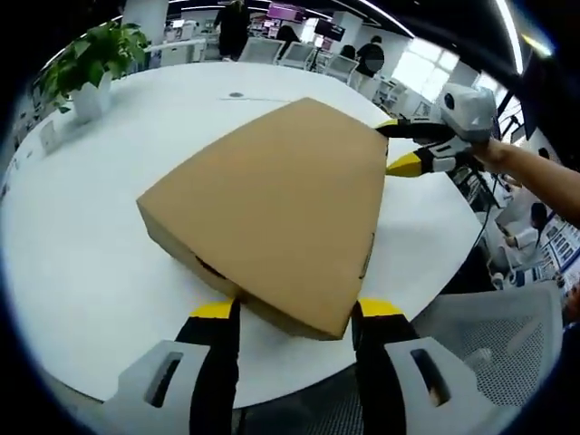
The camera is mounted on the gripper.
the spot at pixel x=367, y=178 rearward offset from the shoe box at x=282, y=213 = 5 cm
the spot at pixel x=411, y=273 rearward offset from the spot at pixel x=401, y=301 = 3 cm
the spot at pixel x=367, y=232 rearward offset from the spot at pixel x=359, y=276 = 2 cm
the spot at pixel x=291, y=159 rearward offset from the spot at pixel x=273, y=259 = 5 cm
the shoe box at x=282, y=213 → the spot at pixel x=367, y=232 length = 6 cm
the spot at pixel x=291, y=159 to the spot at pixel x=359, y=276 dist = 11 cm
